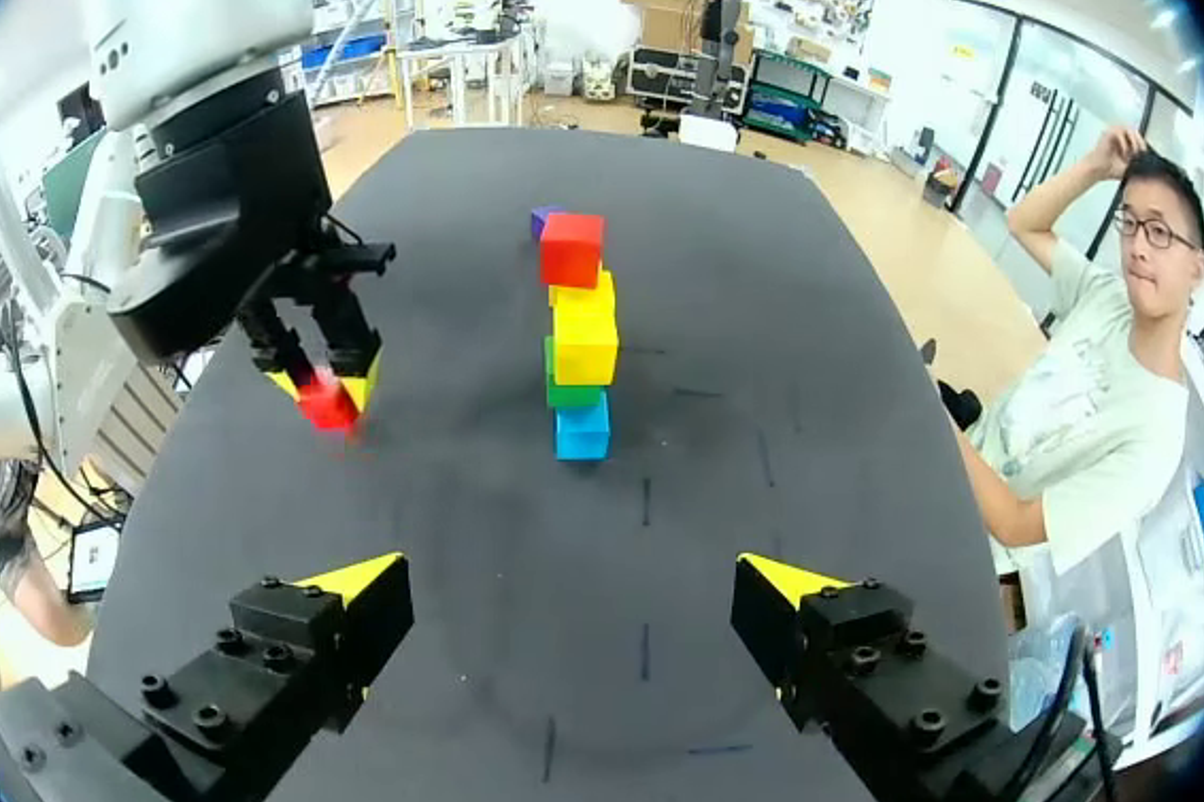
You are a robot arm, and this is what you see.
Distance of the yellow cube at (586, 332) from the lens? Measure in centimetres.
21.6 centimetres
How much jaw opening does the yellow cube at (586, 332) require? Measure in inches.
1.2 inches
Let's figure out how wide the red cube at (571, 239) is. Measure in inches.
1.2 inches
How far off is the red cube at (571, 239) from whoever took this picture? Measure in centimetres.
21.5 centimetres
